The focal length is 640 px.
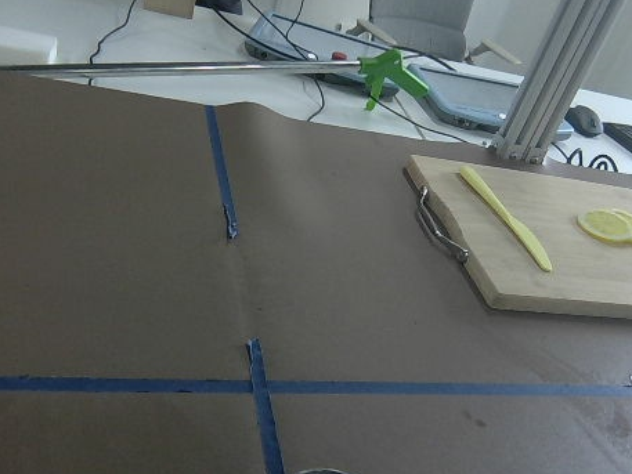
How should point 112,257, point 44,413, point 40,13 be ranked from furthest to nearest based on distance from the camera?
point 40,13 > point 112,257 > point 44,413

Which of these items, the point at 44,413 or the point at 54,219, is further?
the point at 54,219

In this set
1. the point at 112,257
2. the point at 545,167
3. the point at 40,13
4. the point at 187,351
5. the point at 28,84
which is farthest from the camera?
the point at 40,13

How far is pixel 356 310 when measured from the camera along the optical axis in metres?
0.488

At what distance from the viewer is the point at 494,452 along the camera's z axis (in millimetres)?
408

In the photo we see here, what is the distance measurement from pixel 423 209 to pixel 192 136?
9.43 inches

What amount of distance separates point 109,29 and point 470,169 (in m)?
0.694

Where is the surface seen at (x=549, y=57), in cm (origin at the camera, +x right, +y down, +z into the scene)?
(27.0, -20.8, 73.6)

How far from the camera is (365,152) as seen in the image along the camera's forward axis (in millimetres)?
721

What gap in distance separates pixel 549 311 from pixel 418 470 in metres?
0.234

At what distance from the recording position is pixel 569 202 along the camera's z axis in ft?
2.358

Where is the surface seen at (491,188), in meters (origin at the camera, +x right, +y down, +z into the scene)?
(0.190, -0.052, 0.692)

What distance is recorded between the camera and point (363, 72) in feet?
3.367

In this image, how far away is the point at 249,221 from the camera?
546 mm

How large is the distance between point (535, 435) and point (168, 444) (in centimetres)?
24.2

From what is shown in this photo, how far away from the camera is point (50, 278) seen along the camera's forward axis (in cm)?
42.7

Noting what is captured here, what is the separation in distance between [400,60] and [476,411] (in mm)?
724

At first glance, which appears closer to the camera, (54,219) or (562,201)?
(54,219)

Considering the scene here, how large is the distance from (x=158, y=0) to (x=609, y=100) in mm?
1135

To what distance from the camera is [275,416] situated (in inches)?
15.16

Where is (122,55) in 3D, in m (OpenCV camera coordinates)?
(-0.302, -0.283, 1.007)

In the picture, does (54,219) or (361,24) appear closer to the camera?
(54,219)

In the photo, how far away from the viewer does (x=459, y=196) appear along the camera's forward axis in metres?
0.655
